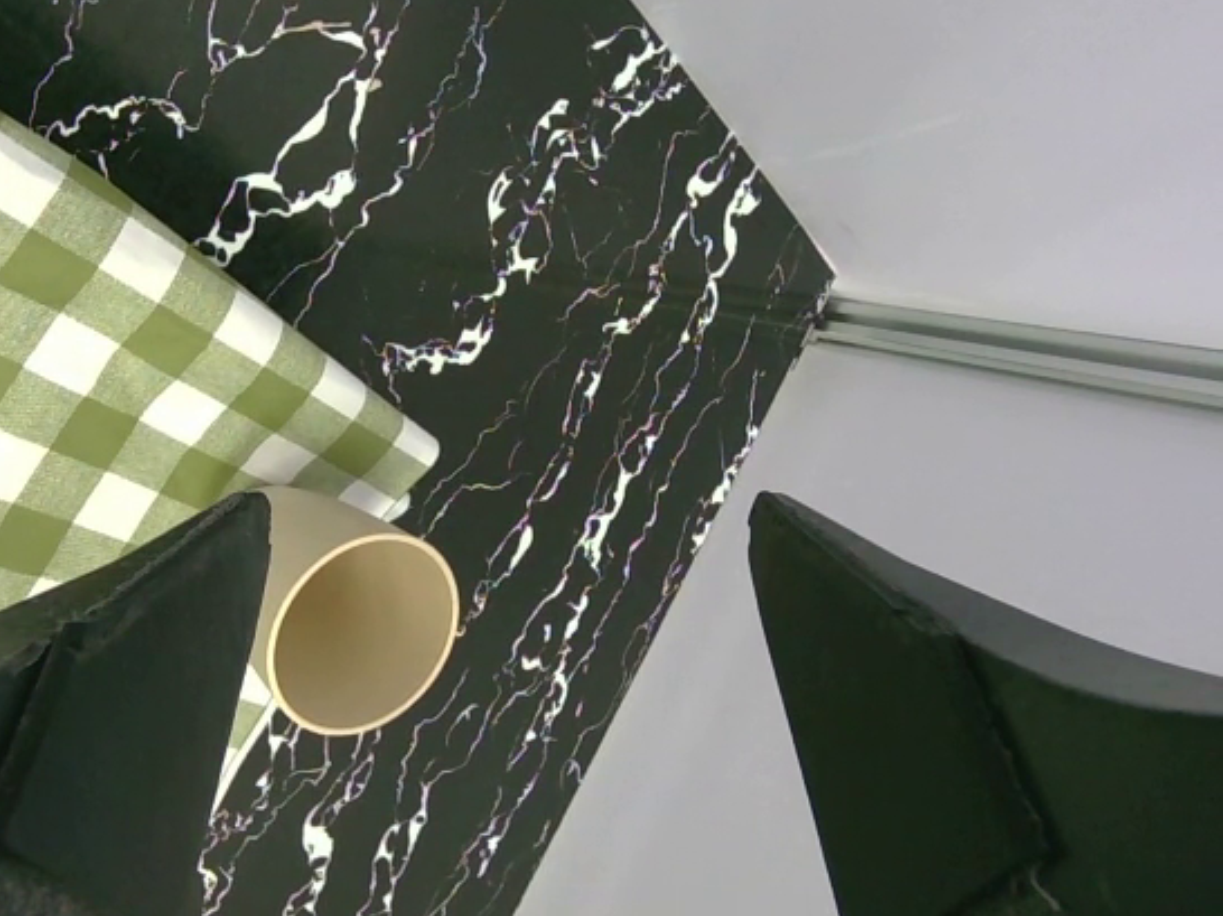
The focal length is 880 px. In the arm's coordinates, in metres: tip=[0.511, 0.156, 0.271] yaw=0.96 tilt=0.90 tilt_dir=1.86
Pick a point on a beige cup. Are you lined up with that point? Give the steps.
Beige cup: at (355, 641)
Where the gripper would land if lowered straight down: (128, 346)
Gap right in the image ≈ 0.064 m
Gap up in the image ≈ -0.123 m
Image right, in the arm's axes = (cos(yaw), sin(yaw)) = (cos(0.96), sin(0.96)) = (0.574, 0.819)
Image up, in the arm's axes = (-sin(yaw), cos(yaw)) = (-0.819, 0.574)
Move = gap right × image right + gap up × image up = 0.064 × (0.574, 0.819) + (-0.123) × (-0.819, 0.574) = (0.137, -0.018) m
New position = tip + move = (0.511, 0.156) + (0.137, -0.018) = (0.648, 0.138) m
Length of the move = √(0.137² + (-0.018)²) = 0.138 m
Lined up (within 0.02 m)? 0.138 ≥ 0.02, so no
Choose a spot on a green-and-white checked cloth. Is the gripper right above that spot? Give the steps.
Green-and-white checked cloth: at (30, 384)
Where the gripper would land if lowered straight down: (128, 346)
Gap right in the image ≈ -0.034 m
Gap up in the image ≈ -0.010 m
Image right, in the arm's axes = (cos(yaw), sin(yaw)) = (cos(0.96), sin(0.96)) = (0.574, 0.819)
Image up, in the arm's axes = (-sin(yaw), cos(yaw)) = (-0.819, 0.574)
Move = gap right × image right + gap up × image up = -0.034 × (0.574, 0.819) + (-0.010) × (-0.819, 0.574) = (-0.011, -0.034) m
New position = tip + move = (0.511, 0.156) + (-0.011, -0.034) = (0.500, 0.122) m
Length of the move = √((-0.011)² + (-0.034)²) = 0.036 m
Lined up (within 0.02 m)? 0.036 ≥ 0.02, so no
